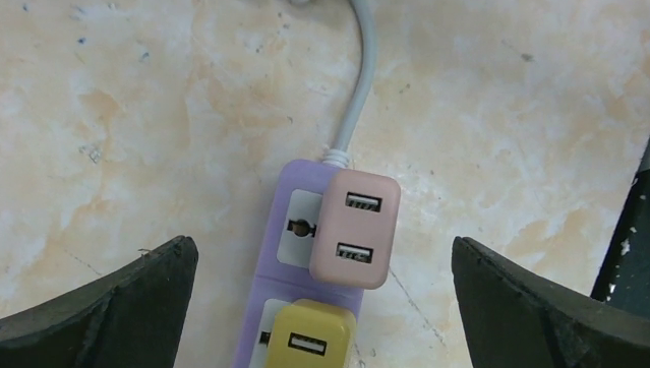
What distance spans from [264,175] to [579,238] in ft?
0.574

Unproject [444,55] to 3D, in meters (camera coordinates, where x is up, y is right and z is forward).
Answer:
(0.074, 0.068, 0.254)

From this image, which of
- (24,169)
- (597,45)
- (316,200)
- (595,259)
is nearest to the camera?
(316,200)

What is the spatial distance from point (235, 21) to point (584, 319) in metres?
0.223

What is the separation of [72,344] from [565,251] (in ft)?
0.785

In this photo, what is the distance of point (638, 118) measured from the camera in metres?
0.259

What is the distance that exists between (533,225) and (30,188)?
26.3cm

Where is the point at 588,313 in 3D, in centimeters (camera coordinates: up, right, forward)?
(-2.5, 5.2, 8.5)

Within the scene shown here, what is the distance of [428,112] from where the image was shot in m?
0.246

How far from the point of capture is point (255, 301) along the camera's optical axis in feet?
0.614

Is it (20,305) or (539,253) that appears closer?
(20,305)

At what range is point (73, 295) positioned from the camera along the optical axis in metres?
0.095

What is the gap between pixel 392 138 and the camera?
241mm

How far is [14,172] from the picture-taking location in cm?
21.7

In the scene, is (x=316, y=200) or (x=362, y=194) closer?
(x=362, y=194)

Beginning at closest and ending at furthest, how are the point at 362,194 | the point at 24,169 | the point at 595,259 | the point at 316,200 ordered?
1. the point at 362,194
2. the point at 316,200
3. the point at 24,169
4. the point at 595,259

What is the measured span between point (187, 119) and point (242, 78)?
0.037m

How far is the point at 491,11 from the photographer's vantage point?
26.3 cm

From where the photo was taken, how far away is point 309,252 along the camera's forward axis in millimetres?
192

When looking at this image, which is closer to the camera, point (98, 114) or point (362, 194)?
point (362, 194)

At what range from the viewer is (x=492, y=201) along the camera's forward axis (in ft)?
0.786

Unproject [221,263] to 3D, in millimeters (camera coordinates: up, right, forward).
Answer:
(-40, -52, 218)

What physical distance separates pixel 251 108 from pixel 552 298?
179 mm
